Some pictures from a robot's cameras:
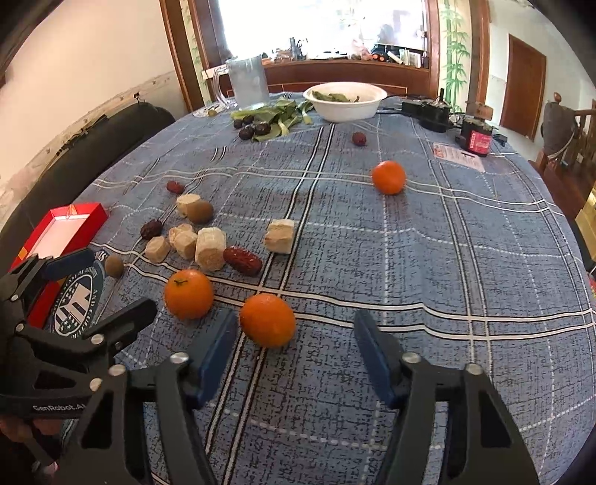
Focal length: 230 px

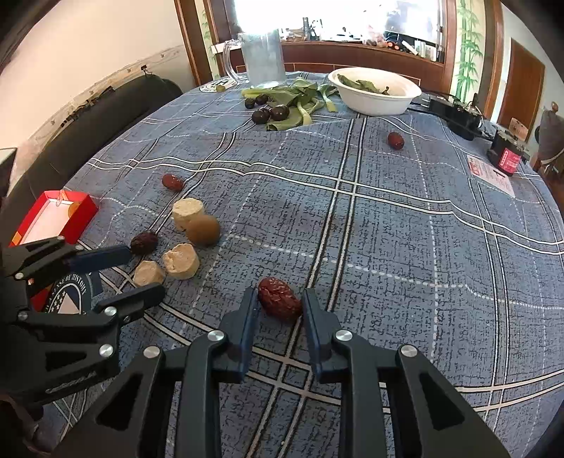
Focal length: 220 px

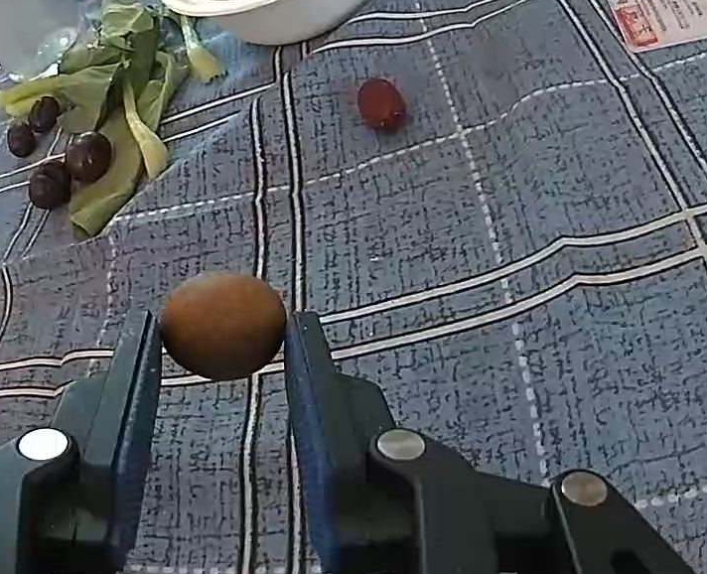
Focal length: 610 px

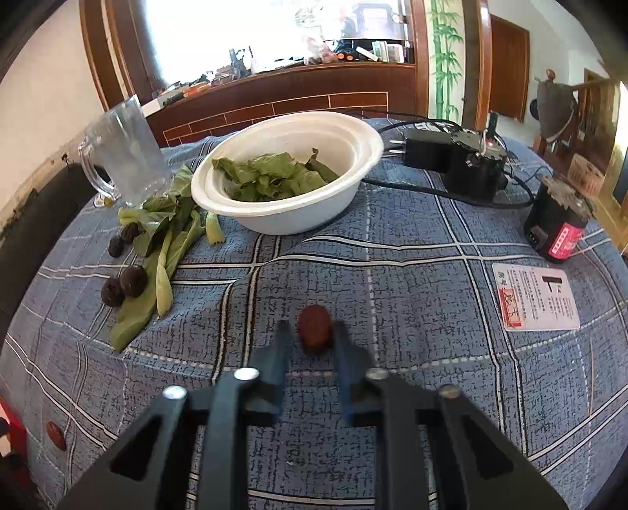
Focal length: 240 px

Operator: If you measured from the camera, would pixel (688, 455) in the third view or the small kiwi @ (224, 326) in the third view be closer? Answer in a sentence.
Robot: From the camera's viewpoint, the closer of pixel (688, 455) in the third view and the small kiwi @ (224, 326) in the third view is the small kiwi @ (224, 326) in the third view.
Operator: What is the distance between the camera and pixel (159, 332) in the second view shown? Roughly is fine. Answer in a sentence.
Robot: The camera depth at pixel (159, 332) in the second view shown is 5 inches.
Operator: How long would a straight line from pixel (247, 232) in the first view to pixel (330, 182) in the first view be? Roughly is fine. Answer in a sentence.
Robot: The distance separating pixel (247, 232) in the first view and pixel (330, 182) in the first view is roughly 4 inches.
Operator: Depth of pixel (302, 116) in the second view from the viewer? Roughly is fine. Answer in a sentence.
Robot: The range from the camera to pixel (302, 116) in the second view is 10 inches.
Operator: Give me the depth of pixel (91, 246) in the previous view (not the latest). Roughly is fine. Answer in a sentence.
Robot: Pixel (91, 246) in the previous view (not the latest) appears at a camera distance of 10 inches.
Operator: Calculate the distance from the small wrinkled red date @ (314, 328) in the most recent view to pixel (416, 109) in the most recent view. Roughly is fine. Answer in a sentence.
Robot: The direct distance between the small wrinkled red date @ (314, 328) in the most recent view and pixel (416, 109) in the most recent view works out to 34 inches.
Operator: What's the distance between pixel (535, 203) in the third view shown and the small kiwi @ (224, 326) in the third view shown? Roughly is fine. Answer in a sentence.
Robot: The vector from pixel (535, 203) in the third view shown to the small kiwi @ (224, 326) in the third view shown has a length of 5 inches.
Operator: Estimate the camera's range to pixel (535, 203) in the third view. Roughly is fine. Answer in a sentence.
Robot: Pixel (535, 203) in the third view has a depth from the camera of 8 inches.
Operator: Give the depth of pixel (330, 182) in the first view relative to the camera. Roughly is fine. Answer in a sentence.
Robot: Pixel (330, 182) in the first view appears at a camera distance of 9 inches.
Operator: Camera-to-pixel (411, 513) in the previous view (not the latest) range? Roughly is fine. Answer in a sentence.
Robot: Pixel (411, 513) in the previous view (not the latest) lies at roughly 3 inches from the camera.
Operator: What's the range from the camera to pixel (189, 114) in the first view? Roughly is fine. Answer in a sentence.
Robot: Seen from the camera, pixel (189, 114) in the first view lies at a depth of 22 inches.
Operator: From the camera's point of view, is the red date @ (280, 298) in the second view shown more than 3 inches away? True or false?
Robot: true
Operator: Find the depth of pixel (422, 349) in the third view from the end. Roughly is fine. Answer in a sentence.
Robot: The range from the camera to pixel (422, 349) in the third view from the end is 4 inches.
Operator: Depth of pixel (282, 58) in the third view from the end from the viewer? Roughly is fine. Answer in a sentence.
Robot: Relative to the camera, pixel (282, 58) in the third view from the end sits at a depth of 12 inches.
